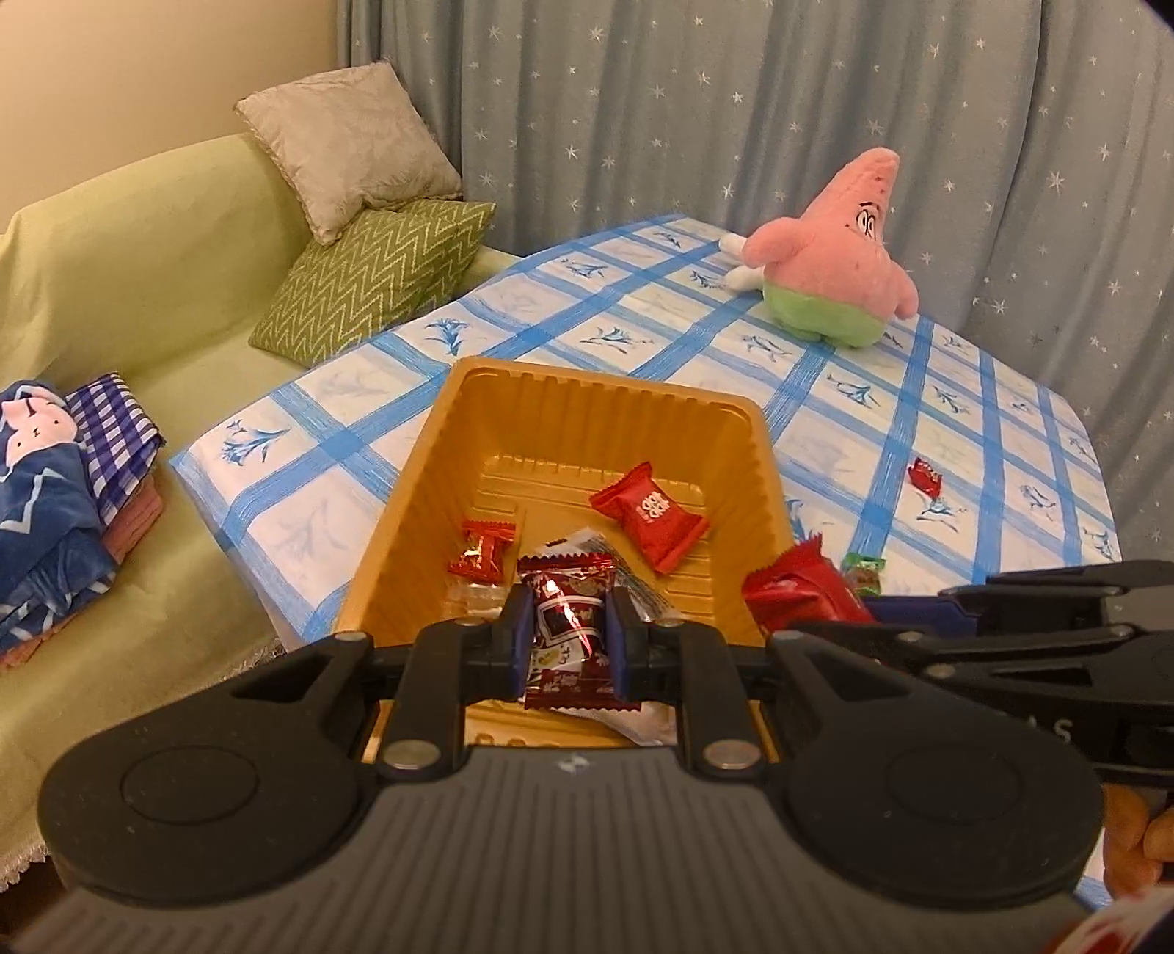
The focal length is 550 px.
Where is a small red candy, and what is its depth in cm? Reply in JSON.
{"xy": [486, 538], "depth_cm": 31.3}
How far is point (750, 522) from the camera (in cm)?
30.8
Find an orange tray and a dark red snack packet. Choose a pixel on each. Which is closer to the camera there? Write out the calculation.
Orange tray: pixel (515, 442), depth ≈ 38.7 cm
Dark red snack packet: pixel (646, 511), depth ≈ 33.1 cm
Compare the depths: 33.1 < 38.7
Closer: dark red snack packet
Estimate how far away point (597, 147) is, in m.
0.958
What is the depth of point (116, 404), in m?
0.693
